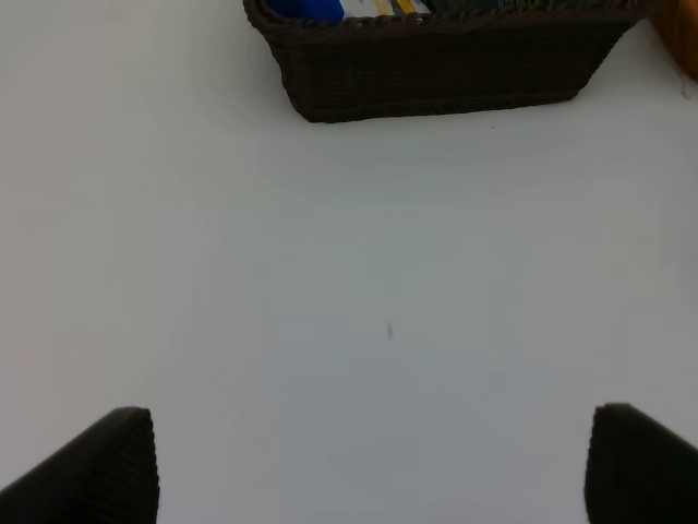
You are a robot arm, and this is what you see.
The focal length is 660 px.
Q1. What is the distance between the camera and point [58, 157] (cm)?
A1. 48.5 cm

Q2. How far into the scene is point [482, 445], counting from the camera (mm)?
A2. 373 mm

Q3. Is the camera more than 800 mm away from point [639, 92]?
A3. No

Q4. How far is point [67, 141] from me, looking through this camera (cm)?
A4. 49.5 cm

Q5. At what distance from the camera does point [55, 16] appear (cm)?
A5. 58.0 cm

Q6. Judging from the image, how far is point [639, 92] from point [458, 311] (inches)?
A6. 11.0 in

